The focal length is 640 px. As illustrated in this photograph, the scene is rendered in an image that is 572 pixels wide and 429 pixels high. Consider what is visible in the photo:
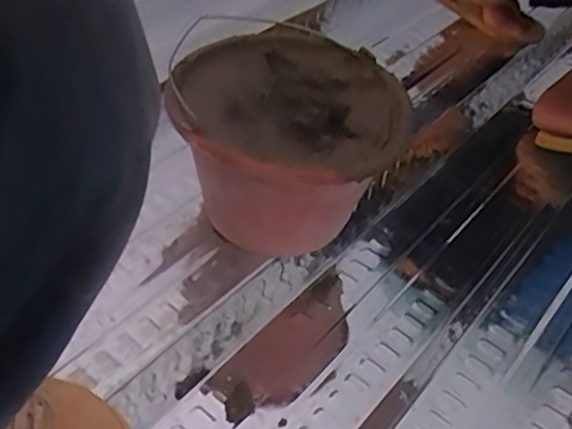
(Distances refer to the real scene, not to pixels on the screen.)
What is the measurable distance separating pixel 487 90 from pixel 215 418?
71.1 cm

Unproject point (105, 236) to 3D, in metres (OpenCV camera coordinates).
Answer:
(-0.078, 0.010, 0.274)

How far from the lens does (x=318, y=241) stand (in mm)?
670

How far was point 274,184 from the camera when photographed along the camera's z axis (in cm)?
56.8

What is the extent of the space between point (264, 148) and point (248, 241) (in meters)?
0.12

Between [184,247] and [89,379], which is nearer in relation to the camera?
[89,379]

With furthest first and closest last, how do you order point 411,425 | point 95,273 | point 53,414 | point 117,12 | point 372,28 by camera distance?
point 372,28
point 411,425
point 53,414
point 95,273
point 117,12

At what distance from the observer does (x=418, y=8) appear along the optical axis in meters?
1.11

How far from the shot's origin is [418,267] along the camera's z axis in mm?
768

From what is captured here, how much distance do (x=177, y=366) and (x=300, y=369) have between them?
0.407ft

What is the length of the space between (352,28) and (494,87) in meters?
0.32

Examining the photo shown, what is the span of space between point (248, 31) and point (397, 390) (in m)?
0.42

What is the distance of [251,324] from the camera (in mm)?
672

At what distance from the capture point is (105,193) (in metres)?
0.25

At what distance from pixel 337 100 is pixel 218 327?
0.26 metres

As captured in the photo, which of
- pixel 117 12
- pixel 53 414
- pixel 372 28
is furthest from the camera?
pixel 372 28

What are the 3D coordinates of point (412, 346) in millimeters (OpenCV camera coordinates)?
(133, 139, 683)

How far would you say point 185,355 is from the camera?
618 millimetres

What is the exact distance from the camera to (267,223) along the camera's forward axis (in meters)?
0.63

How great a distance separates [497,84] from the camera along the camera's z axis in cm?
105.5

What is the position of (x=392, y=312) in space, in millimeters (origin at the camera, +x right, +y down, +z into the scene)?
(118, 109, 723)

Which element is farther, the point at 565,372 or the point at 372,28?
the point at 372,28

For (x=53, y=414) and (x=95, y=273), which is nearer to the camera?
(x=95, y=273)
